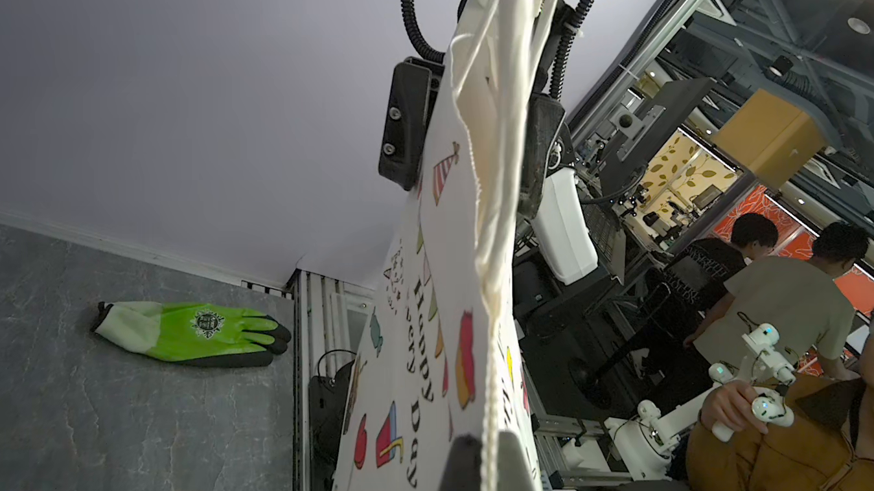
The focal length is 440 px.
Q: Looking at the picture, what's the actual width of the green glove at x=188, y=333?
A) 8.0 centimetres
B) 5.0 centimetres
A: A)
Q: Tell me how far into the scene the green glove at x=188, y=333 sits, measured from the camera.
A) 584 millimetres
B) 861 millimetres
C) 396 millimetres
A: A)
